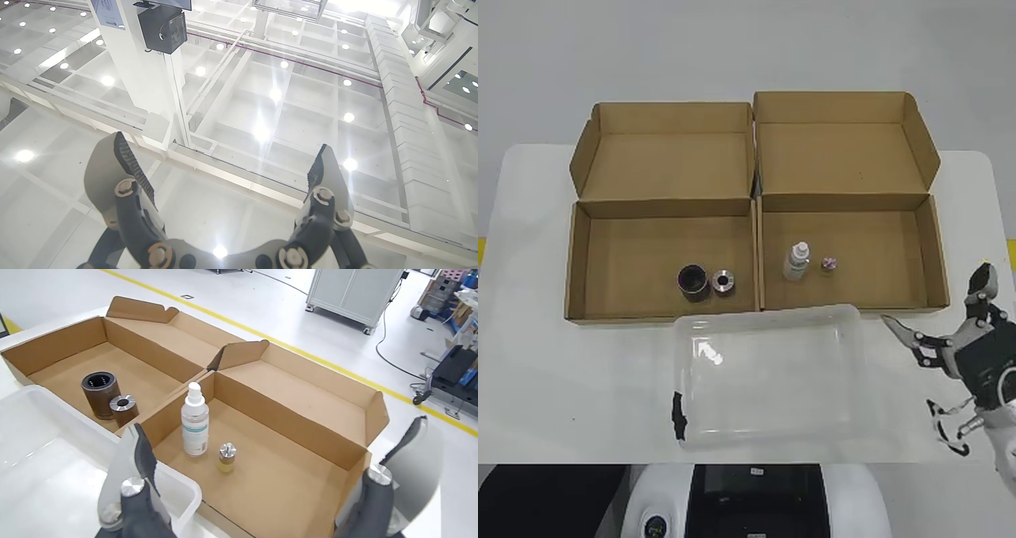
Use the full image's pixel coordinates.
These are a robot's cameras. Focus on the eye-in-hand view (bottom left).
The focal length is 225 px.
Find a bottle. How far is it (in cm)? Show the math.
Position in the image: (195, 420)
Opposite edges: (181, 419), (209, 418)
Size in pixels = √((209 - 181)² + (419 - 418)²) = 28 px
Real size ≈ 3.8 cm
Distance = focal length · real size / size in pixels = 225 · 3.8 / 28 = 30.5 cm
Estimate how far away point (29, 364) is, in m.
0.417
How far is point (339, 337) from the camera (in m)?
2.331
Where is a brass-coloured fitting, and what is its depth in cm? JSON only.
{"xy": [226, 456], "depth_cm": 33.8}
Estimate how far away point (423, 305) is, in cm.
372.7
